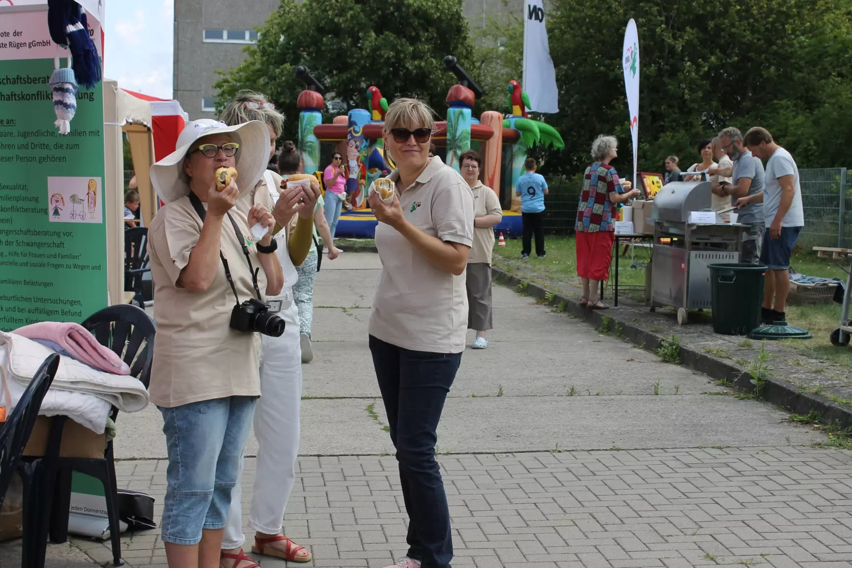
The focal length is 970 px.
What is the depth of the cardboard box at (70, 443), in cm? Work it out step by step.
Endpoints: (29, 436), (105, 439)
True size ~ 30.4 cm
Apparent size = sqrt((105 - 29)**2 + (439 - 436)**2) = 76 px
Distance from the camera = focal length * true size / apparent size = 970 * 30.4 / 76 = 388.0 cm
